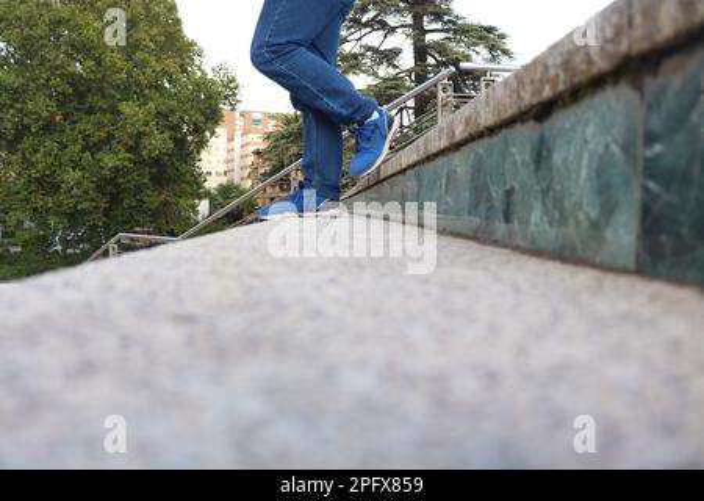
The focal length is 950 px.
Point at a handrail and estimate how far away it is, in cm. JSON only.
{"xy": [299, 163], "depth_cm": 474.5}
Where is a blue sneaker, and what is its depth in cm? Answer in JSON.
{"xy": [298, 205], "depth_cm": 339.0}
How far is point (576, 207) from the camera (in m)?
2.306
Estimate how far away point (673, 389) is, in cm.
189.5
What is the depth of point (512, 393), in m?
1.903
